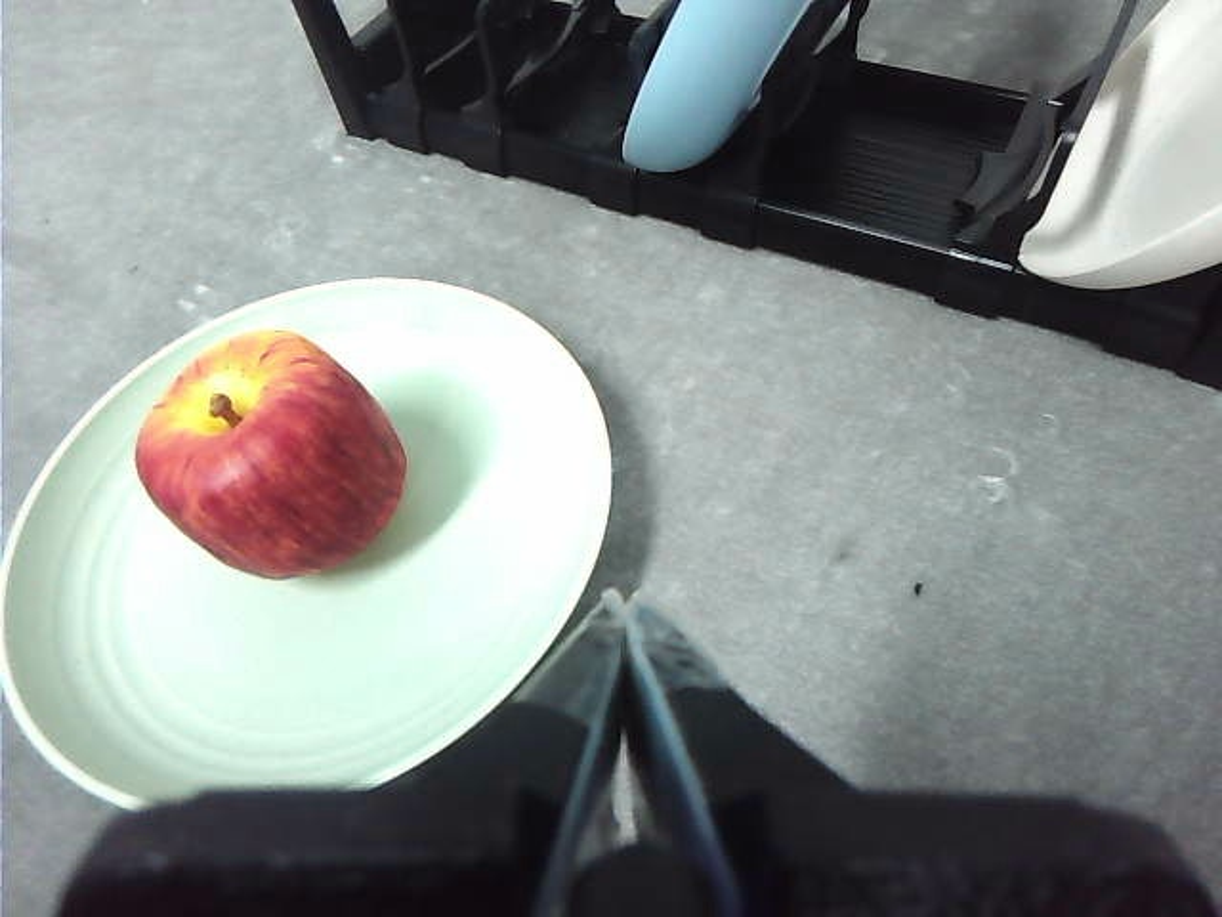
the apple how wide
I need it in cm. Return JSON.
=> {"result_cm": 7.4}
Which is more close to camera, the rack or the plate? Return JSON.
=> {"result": "plate"}
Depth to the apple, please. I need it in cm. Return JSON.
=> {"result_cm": 23.3}
